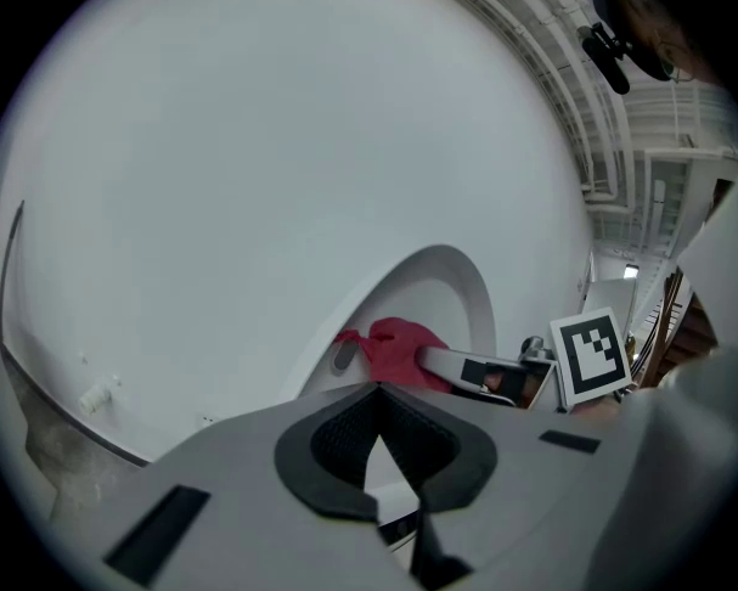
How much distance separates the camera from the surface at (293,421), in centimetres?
approx. 6.1 centimetres
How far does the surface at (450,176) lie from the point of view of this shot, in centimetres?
approx. 31.8 centimetres
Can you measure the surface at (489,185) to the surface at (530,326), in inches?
approx. 26.3 inches
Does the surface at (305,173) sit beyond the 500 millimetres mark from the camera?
no
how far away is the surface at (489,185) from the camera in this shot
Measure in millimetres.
approx. 394 millimetres
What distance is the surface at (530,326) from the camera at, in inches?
approx. 26.4 inches
